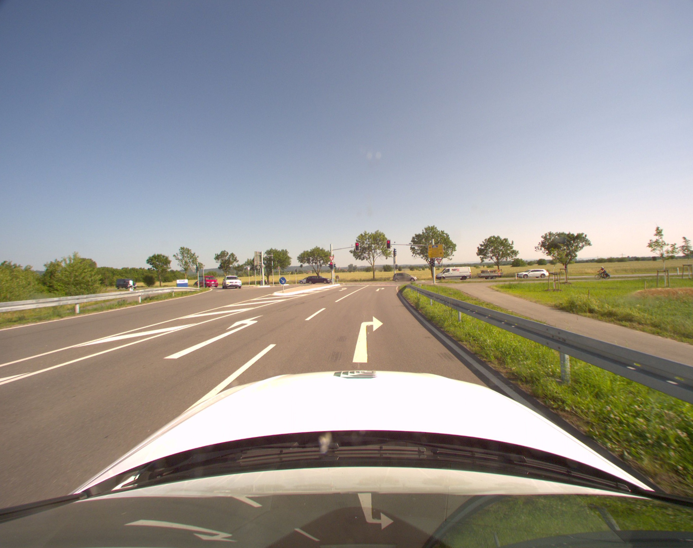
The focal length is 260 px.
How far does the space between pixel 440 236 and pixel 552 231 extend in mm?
24764

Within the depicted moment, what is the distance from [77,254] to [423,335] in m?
42.6

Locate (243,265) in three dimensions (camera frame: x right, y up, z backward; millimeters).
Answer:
(-29343, 1895, -70829)

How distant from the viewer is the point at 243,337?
6.41m

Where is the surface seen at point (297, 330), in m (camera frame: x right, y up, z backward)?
(-1.45, -1.55, -6.97)

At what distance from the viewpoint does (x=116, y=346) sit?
5.65 meters

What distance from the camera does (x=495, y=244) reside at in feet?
189

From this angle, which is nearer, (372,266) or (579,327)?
(579,327)

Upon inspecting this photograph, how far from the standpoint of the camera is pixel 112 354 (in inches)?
200

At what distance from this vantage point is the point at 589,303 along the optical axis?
15051 mm

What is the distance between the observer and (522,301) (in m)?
19.4

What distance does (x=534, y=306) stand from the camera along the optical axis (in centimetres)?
1726

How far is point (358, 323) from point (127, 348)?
5661mm

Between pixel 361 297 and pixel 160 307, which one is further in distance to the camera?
pixel 361 297

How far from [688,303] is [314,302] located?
21596mm

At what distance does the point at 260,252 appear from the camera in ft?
152

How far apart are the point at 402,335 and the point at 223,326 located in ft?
17.1

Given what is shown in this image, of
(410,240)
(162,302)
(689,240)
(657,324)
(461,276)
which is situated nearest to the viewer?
(657,324)

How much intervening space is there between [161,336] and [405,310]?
827 cm

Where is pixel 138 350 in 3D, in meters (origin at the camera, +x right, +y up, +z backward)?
(-4.33, -1.58, -5.28)

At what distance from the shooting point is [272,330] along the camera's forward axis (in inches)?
278

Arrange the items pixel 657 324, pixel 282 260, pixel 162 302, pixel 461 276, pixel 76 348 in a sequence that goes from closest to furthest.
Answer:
1. pixel 76 348
2. pixel 657 324
3. pixel 162 302
4. pixel 461 276
5. pixel 282 260

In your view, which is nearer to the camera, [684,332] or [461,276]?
[684,332]
